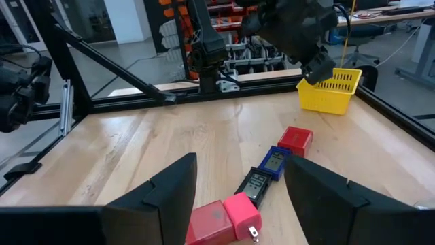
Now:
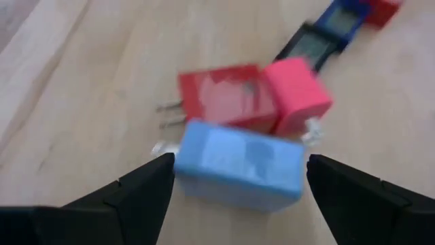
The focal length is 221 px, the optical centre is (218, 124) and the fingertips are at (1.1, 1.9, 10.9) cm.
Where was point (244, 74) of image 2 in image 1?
[214, 207]
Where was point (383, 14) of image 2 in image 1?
[298, 154]
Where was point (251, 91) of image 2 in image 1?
[217, 216]
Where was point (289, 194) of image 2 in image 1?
out of view
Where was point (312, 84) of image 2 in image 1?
[248, 206]
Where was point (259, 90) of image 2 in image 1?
[222, 215]
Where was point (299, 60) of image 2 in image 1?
[242, 194]
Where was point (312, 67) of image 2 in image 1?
[257, 194]
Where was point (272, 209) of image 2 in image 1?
out of view
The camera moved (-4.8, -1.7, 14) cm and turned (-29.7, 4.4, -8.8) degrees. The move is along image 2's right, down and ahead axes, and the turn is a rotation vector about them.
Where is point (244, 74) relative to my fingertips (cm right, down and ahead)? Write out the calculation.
Same point in image 1: (214, 207)
Lens distortion: small
Corrected for the turn = (214, 207) rotated by (29.7, -4.4, 8.8) degrees = (194, 86)
Disparity in x = 194 − 244 = -50 px
Pixels from centre = 194 − 218 = -24 px
Depth = (focal length × move right − pixels from centre × move ahead) / disparity = (221 × (-4.8) − (-24) × 14) / (-50) = (-1060.8 − (-336)) / (-50) = -724.8 / (-50) = 14.5 cm
Right of the camera = (x − centre x) × depth / focal length = (244 − 218) × 14.5 / 221 = 1.7 cm
Down from the camera = (y − centre y) × depth / focal length = (74 − 124) × 14.5 / 221 = -3.3 cm
Offset = (right, down, depth) − fingertips = (1.7, -3.3, 14.5) − (1.1, 1.9, 10.9) = (0.6, -5.2, 3.6) cm
If I closed now, would that point be between the fingertips? no
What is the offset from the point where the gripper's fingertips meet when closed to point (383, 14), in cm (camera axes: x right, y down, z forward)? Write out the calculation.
Same point in image 1: (298, 154)
Lens distortion: small
Corrected for the turn = (298, 154) rotated by (29.7, -4.4, 8.8) degrees = (286, 48)
Disparity in x = 286 − 383 = -97 px
Pixels from centre = 286 − 218 = 68 px
Depth = (focal length × move right − pixels from centre × move ahead) / disparity = (221 × (-4.8) − 68 × 14) / (-97) = (-1060.8 − 952) / (-97) = -2012.8 / (-97) = 20.8 cm
Right of the camera ≈ 15.8 cm
Down from the camera ≈ -10.5 cm
Offset = (right, down, depth) − fingertips = (15.8, -10.5, 20.8) − (1.1, 1.9, 10.9) = (14.7, -12.4, 9.9) cm
If I closed now, would that point be between the fingertips? no
